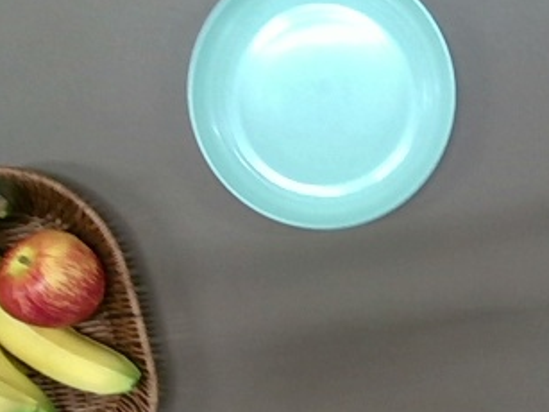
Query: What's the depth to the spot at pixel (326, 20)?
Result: roughly 526 mm
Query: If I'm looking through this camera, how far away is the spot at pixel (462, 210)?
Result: roughly 541 mm
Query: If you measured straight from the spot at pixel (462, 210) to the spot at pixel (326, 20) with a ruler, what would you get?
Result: roughly 179 mm
